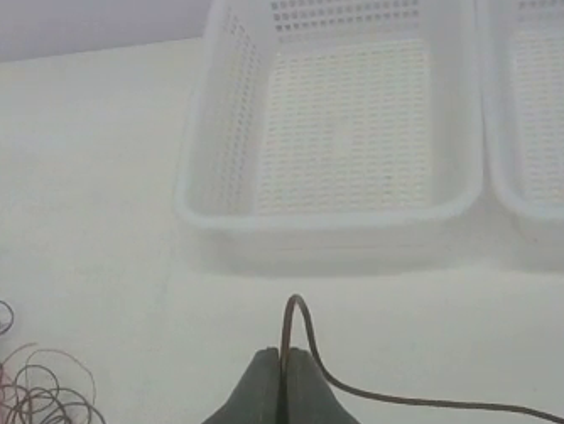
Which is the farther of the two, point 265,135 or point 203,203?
point 265,135

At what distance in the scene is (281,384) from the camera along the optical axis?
11.6cm

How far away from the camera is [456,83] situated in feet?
2.072

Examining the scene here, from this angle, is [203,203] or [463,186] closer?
[463,186]

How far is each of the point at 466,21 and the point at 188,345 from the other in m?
0.403

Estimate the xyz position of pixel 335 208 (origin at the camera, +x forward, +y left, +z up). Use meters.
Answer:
(0.668, -0.053, 0.004)

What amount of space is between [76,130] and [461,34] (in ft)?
1.548

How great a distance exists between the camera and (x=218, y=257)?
67.9cm

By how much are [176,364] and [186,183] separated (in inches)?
6.80

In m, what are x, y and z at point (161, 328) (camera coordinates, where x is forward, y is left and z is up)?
(0.647, 0.120, -0.114)

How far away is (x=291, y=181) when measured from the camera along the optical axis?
698 mm

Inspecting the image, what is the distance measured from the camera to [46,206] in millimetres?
773

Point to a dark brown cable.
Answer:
(468,406)

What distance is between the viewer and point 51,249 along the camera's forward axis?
0.737 metres

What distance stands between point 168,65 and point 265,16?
0.157 metres

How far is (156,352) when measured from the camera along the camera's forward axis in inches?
24.97

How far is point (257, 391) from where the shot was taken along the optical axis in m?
0.112

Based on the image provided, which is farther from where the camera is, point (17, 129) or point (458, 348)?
point (17, 129)
